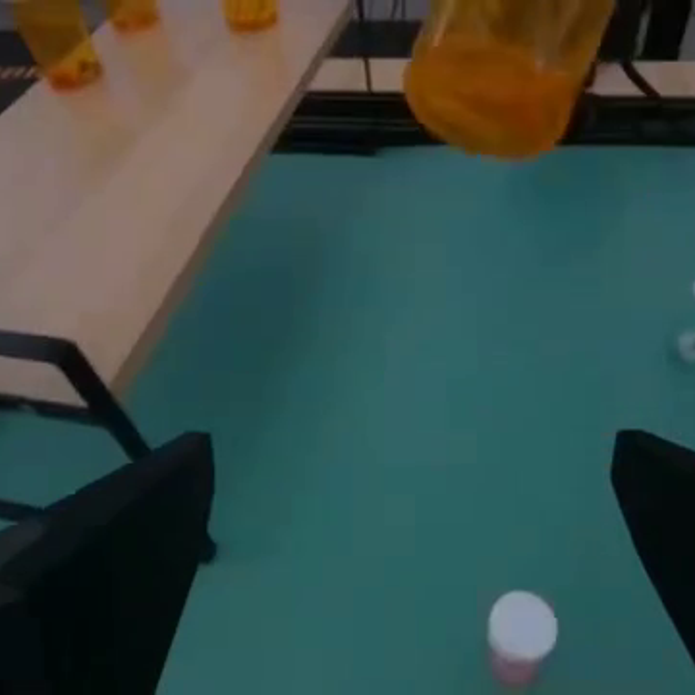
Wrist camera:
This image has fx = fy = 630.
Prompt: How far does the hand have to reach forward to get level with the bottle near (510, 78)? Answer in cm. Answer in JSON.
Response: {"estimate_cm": 4.5}

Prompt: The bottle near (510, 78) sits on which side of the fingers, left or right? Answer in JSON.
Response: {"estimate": "right"}

